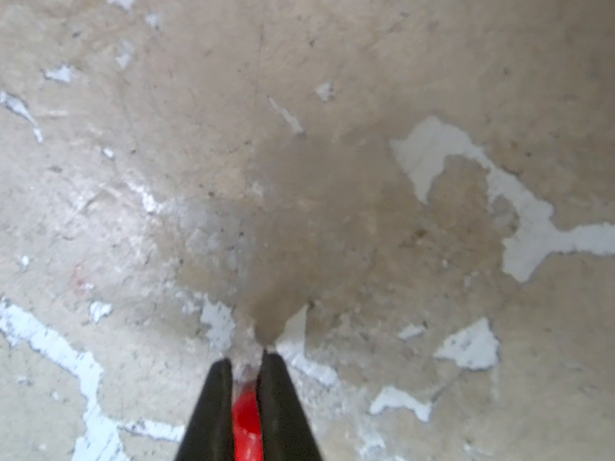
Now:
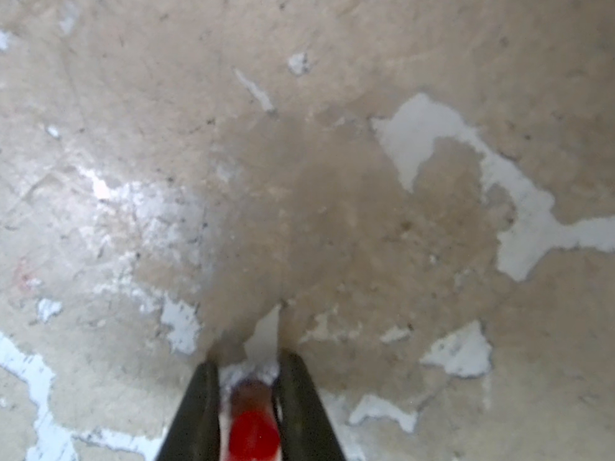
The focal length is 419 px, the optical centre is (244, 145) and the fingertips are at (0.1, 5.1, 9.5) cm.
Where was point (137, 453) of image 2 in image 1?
[176, 442]
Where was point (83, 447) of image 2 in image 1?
[127, 437]
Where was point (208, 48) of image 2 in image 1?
[246, 79]
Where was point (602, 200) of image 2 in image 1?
[595, 209]
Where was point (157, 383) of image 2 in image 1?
[196, 377]
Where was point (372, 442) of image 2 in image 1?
[391, 430]
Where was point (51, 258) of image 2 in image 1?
[104, 264]
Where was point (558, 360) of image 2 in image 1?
[559, 353]
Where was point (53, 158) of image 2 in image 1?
[108, 176]
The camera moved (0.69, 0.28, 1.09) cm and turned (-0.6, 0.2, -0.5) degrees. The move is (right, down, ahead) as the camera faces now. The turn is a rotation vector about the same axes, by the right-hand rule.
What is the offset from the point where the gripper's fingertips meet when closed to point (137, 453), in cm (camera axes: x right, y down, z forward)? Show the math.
Match in image 1: (176, 442)
Lens distortion: small
Corrected for the turn = (176, 442) rotated by (0.6, -0.2, 0.5) degrees = (172, 435)
Parallax in x = 172 − 137 = 35 px
Pixels from centre = 172 − 244 = -72 px
Depth = (focal length × move right − pixels from centre × move ahead) ÷ parallax = (419 × 0.69 − (-72) × 1.09) ÷ 35 = (289.11 − (-78.48)) ÷ 35 = 367.59 ÷ 35 = 10.5 cm
Right of the camera ≈ -2.7 cm
Down from the camera ≈ 7.2 cm
Offset = (right, down, depth) − fingertips = (-2.7, 7.2, 10.5) − (0.1, 5.1, 9.5) = (-2.8, 2.1, 1.0) cm
Between the fingers? no
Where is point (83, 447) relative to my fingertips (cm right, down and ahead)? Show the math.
Match in image 1: (127, 437)
Lens distortion: small
Corrected for the turn = (127, 437) rotated by (0.6, -0.2, 0.5) degrees = (124, 430)
Parallax in x = 124 − 83 = 41 px
Pixels from centre = 124 − 244 = -120 px
Depth = (focal length × move right − pixels from centre × move ahead) ÷ parallax = (419 × 0.69 − (-120) × 1.09) ÷ 41 = (289.11 − (-130.8)) ÷ 41 = 419.91 ÷ 41 = 10.2 cm
Right of the camera ≈ -4.0 cm
Down from the camera ≈ 6.9 cm
Offset = (right, down, depth) − fingertips = (-4.0, 6.9, 10.2) − (0.1, 5.1, 9.5) = (-4.1, 1.8, 0.7) cm
Between the fingers? no
